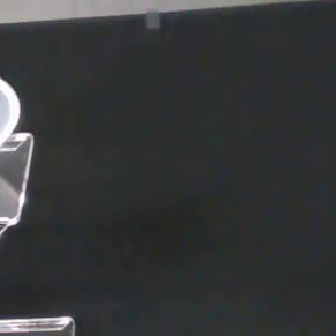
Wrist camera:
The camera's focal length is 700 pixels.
- I want to know how far the spot at (183,310) is from the spot at (298,280).
1: 0.19 m
2: 0.09 m
- 2: 0.09 m
- What is the distance between the camera and the spot at (111,229)?
1: 1.18 m
2: 0.61 m
- 2: 0.61 m
- Length of the straight line joining the spot at (12,1) and the spot at (112,125)?
1: 0.30 m
2: 0.60 m
- 2: 0.60 m
- How much distance lies between the spot at (85,74) and the spot at (137,77), point to point in m? Roughly is fine.
- 0.06 m
- distance from camera to the spot at (85,74)?
1: 2.20 m
2: 0.81 m
3: 3.62 m
4: 1.33 m
- 2: 0.81 m
- The spot at (112,125) and the spot at (183,310): which one is nearer to the camera?
1: the spot at (112,125)
2: the spot at (183,310)
- 2: the spot at (183,310)
